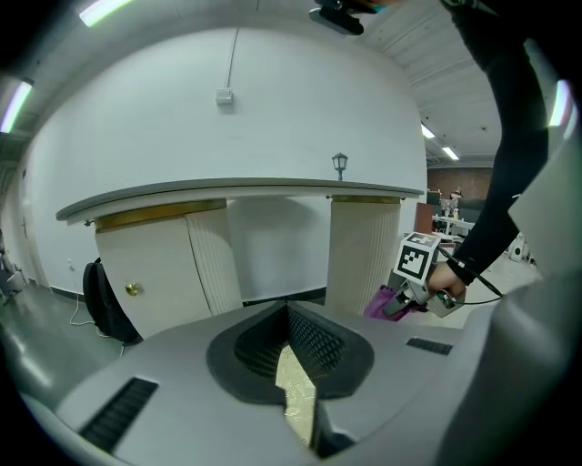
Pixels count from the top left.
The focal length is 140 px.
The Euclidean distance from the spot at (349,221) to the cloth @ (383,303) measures 0.286 metres.
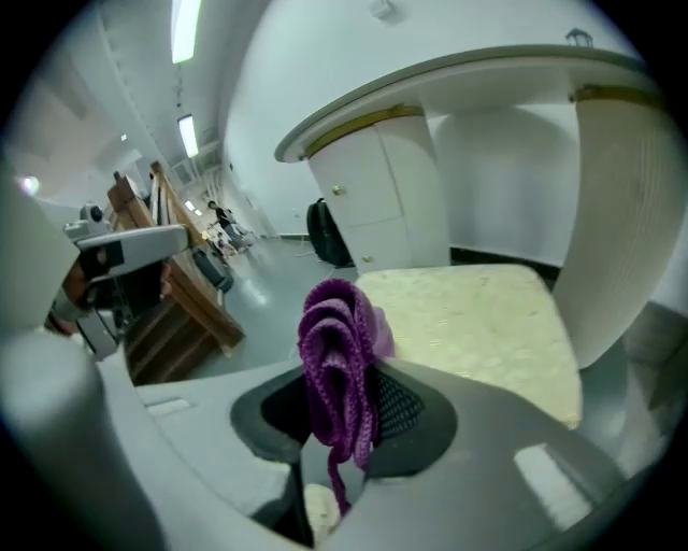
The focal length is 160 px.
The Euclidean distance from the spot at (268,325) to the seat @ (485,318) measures 1.209 metres.
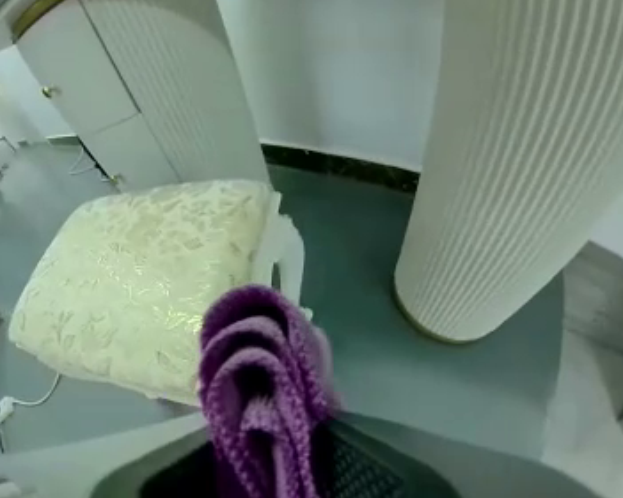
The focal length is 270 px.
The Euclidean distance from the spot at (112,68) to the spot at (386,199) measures 0.780 metres.
